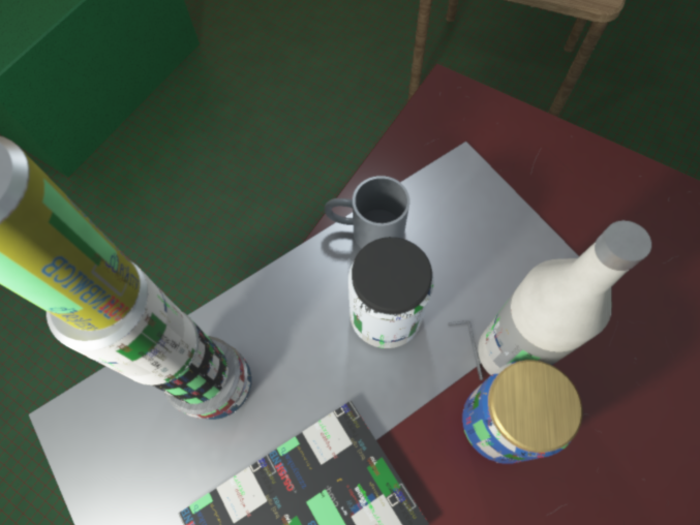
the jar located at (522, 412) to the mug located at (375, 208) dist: 0.330 meters.
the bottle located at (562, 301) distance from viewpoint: 0.428 meters.
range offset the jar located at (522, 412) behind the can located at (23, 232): 0.260 meters.
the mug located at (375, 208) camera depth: 0.708 meters.
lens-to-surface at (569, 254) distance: 0.685 meters.
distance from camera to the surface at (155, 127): 1.571 meters.
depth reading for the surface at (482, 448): 0.561 meters.
